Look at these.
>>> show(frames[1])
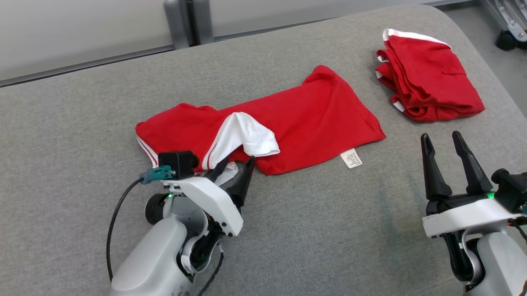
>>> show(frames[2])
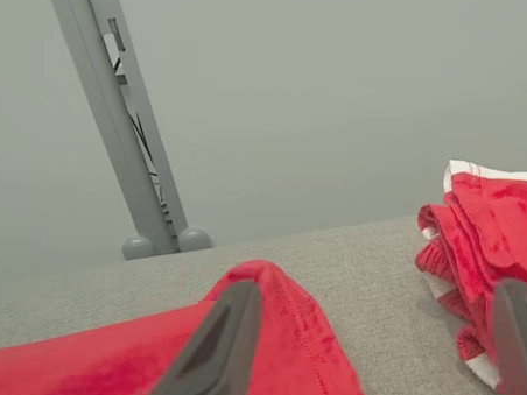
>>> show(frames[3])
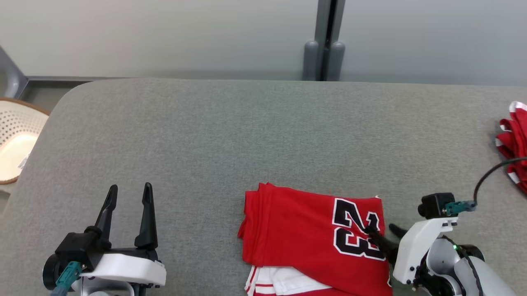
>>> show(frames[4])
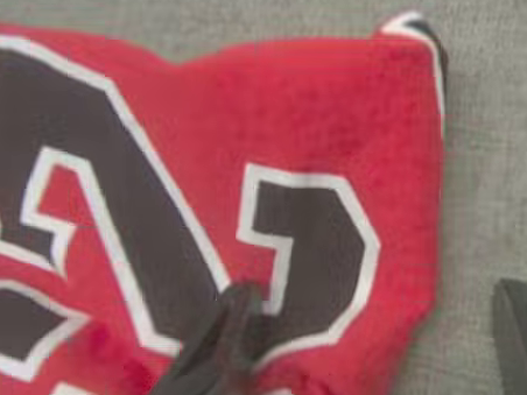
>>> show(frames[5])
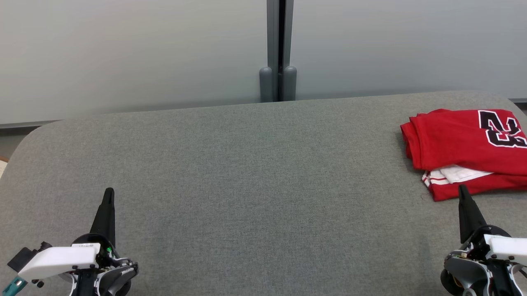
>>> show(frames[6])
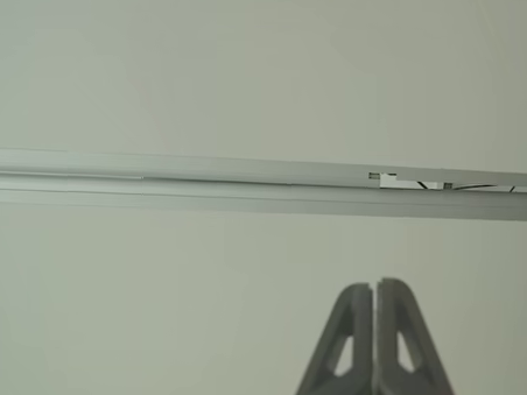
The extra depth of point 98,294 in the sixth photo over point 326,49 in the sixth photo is 16cm.
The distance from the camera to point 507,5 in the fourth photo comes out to 11cm.
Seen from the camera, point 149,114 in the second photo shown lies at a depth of 73cm.
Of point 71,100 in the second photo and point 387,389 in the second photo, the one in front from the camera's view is point 387,389 in the second photo.
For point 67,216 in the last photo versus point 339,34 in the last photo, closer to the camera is point 339,34 in the last photo.
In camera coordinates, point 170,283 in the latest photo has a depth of 82cm.
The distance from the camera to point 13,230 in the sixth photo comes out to 83cm.
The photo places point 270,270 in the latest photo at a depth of 79cm.
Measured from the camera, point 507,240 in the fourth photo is 10cm away.
